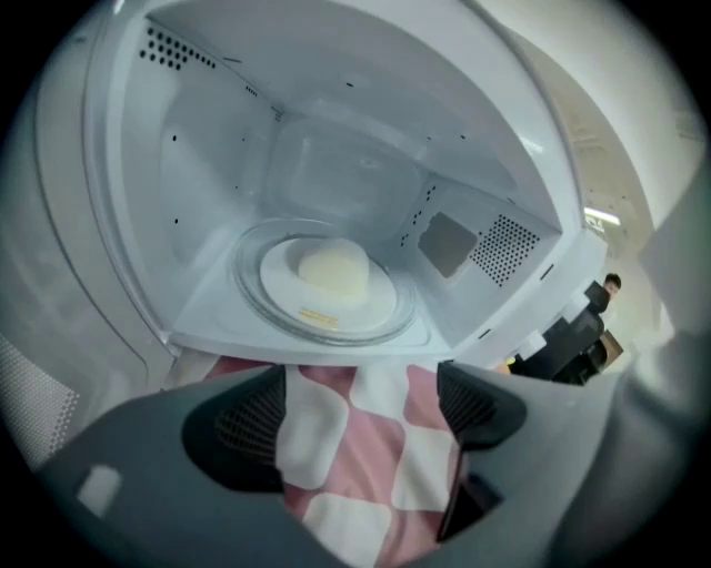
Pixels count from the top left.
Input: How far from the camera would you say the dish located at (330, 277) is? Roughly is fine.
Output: 17 centimetres.
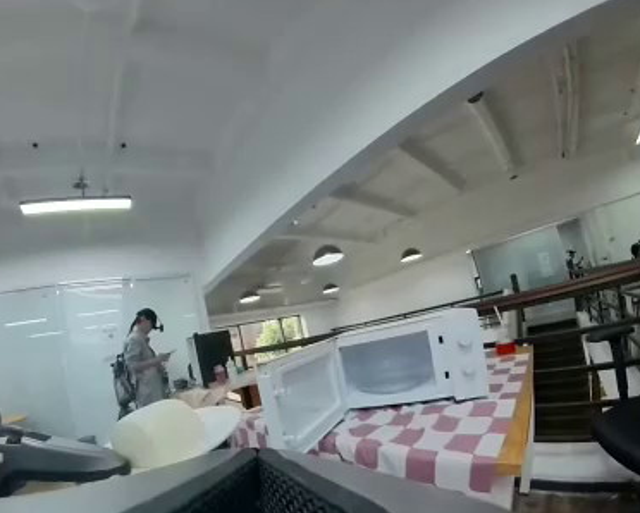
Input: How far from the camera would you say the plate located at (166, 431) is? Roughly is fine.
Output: 15 centimetres.
